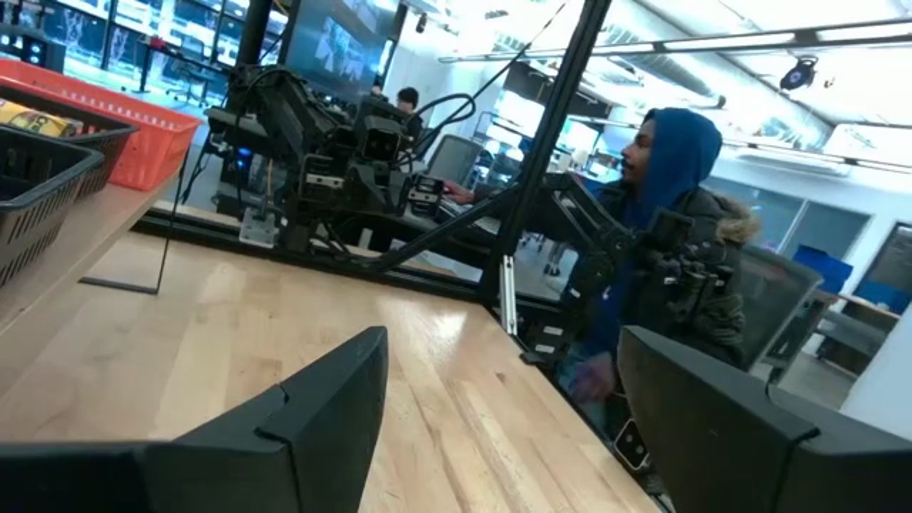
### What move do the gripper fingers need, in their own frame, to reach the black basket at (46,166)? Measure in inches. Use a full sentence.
I can touch the black basket at (46,166) with my fingertips by moving 11.0 inches left, 0.5 inches up and 8.0 inches forward.

